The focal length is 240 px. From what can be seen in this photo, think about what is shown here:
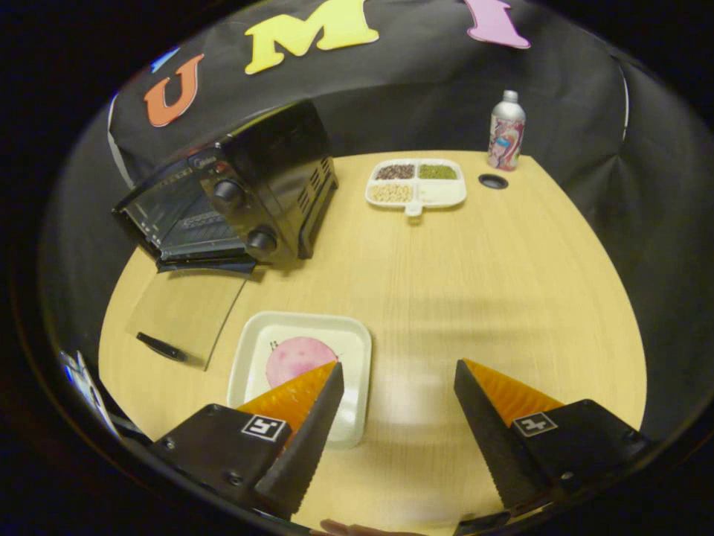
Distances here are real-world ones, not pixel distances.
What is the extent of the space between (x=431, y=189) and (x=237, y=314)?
0.356 m

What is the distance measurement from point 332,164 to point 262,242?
0.792 feet

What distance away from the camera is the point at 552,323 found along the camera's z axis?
0.192 meters

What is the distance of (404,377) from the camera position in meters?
0.203

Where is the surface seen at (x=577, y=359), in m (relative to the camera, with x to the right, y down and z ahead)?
(0.231, 0.113, 0.156)

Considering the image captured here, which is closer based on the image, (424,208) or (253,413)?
(253,413)

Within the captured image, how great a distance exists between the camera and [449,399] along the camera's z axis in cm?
17.8

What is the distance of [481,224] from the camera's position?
302 mm

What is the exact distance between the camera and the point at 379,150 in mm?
584

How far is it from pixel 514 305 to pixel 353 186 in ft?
1.157

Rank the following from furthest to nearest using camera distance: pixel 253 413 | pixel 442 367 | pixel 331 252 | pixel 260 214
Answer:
pixel 331 252 > pixel 260 214 > pixel 442 367 > pixel 253 413

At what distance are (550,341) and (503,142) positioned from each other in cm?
40.3

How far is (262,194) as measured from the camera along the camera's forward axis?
0.222 metres

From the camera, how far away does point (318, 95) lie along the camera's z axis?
0.440 meters

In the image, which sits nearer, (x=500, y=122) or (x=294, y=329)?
(x=294, y=329)

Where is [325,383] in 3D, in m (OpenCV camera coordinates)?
(-0.020, 0.071, 0.118)

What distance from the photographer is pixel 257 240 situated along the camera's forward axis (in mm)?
256

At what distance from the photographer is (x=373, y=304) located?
26.1 centimetres

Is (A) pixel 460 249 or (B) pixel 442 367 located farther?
(A) pixel 460 249

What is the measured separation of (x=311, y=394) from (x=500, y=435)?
0.298 feet

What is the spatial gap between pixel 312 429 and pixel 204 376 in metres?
0.266

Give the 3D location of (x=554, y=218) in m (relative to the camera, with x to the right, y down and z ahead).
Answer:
(0.313, -0.095, 0.282)

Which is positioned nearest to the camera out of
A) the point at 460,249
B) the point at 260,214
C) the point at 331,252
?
the point at 260,214
